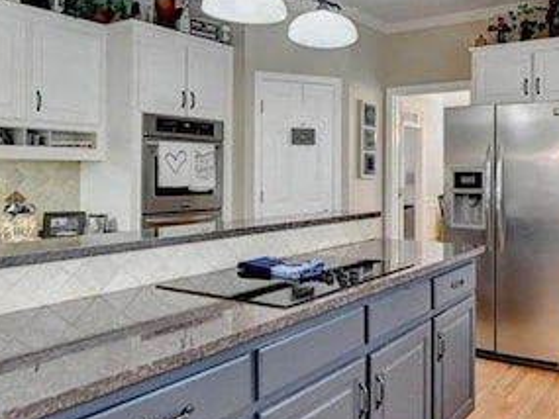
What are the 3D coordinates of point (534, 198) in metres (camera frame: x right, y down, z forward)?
(1.67, -0.07, 3.45)

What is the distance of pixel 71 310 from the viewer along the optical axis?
67.4 inches

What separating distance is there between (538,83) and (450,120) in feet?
2.37

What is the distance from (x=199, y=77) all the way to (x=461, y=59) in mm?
2211

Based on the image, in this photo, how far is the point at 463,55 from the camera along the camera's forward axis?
4654mm

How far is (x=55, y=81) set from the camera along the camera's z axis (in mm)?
3832

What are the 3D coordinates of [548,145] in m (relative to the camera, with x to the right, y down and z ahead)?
(1.73, -0.41, 3.36)

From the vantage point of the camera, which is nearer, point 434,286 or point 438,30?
point 434,286

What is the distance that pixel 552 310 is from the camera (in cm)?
342

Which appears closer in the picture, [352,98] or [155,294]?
[155,294]

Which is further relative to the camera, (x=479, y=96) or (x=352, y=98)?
(x=352, y=98)

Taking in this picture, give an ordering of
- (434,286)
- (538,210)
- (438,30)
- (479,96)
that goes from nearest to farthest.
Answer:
1. (434,286)
2. (538,210)
3. (479,96)
4. (438,30)

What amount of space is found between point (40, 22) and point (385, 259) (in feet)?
8.83

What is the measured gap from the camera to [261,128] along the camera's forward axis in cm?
459

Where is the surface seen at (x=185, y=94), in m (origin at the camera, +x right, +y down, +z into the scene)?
(-0.64, -0.84, 4.24)

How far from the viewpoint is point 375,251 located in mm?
2582

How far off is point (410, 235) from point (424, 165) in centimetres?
88

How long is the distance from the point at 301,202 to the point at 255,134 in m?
0.68

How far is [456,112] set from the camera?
3.78m

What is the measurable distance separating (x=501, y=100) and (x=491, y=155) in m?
0.62

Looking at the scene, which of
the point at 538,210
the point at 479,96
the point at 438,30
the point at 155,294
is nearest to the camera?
the point at 155,294

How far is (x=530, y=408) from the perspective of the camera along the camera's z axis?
2.96 metres

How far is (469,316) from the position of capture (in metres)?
2.69
